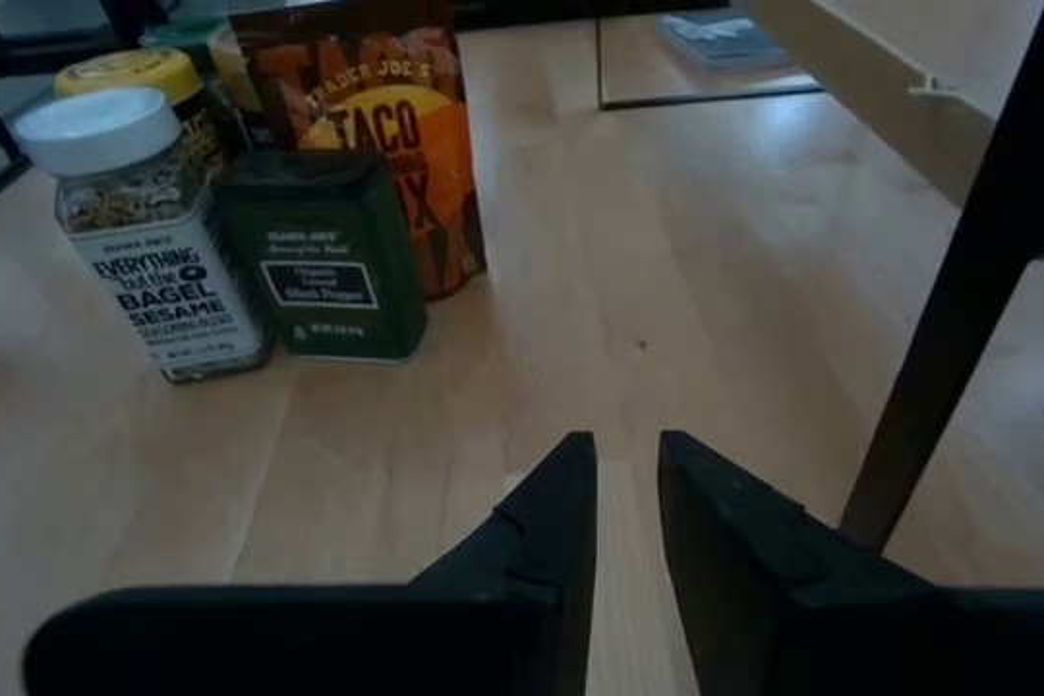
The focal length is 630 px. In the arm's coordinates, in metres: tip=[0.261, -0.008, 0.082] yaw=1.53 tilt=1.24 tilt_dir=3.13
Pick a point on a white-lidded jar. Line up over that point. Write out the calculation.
White-lidded jar: pixel (101, 136)
Where the gripper would land: (625, 683)
Gap right in the picture ≈ -0.157 m
Gap up in the picture ≈ 0.120 m
Picture right, in the arm's axes = (cos(yaw), sin(yaw)) = (cos(1.53), sin(1.53)) = (0.041, 0.999)
Picture up, in the arm's axes = (-sin(yaw), cos(yaw)) = (-0.999, 0.041)
Move = gap right × picture right + gap up × picture up = -0.157 × (0.041, 0.999) + 0.120 × (-0.999, 0.041) = (-0.126, -0.152) m
Goal = tip + move = (0.261, -0.008) + (-0.126, -0.152) = (0.135, -0.160) m
Distance to move = √((-0.126)² + (-0.152)²) = 0.197 m
Lined up before the move (within 0.02 m)? 0.197 ≥ 0.02, so no
